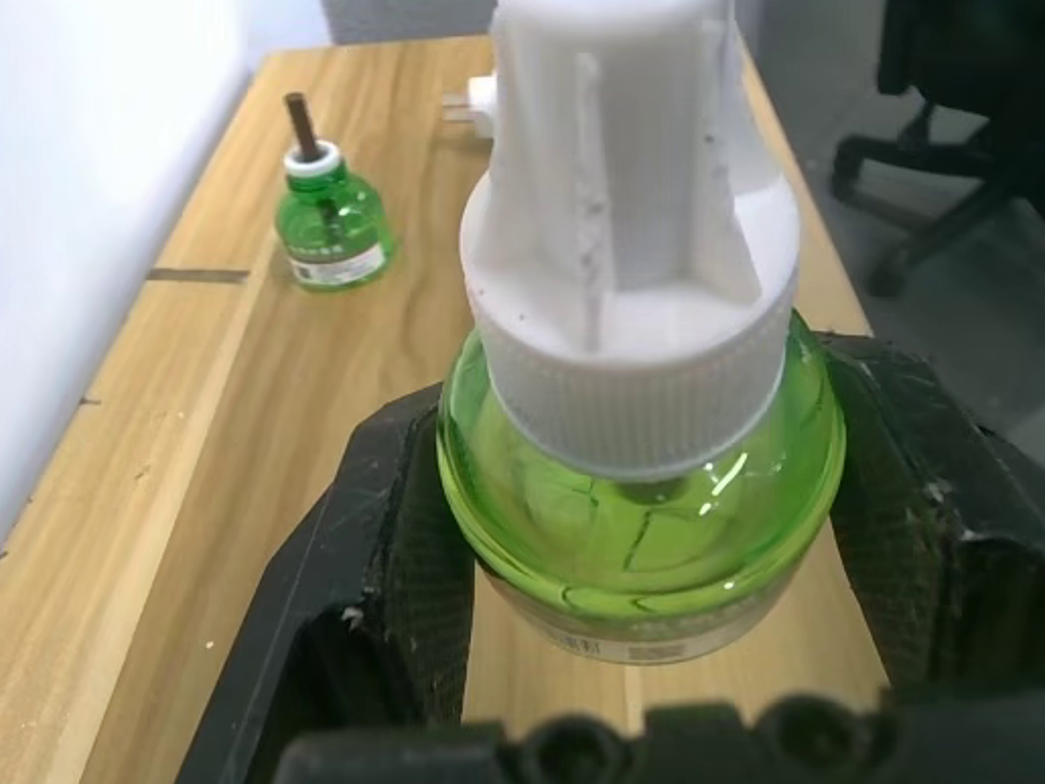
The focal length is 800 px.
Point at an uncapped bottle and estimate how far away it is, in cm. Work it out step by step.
Location: (331, 222)
Endpoints: (278, 203), (360, 176)
Size in pixels = √((360 − 278)² + (203 − 176)²) = 86 px
Real size ≈ 3.6 cm
Depth = focal length × real size ÷ size in pixels = 800 × 3.6 ÷ 86 = 33.5 cm
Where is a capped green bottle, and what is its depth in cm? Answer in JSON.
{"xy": [634, 348], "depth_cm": 6.1}
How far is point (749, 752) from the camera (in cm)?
5.5
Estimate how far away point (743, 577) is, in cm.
7.3
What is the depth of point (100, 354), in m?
0.344
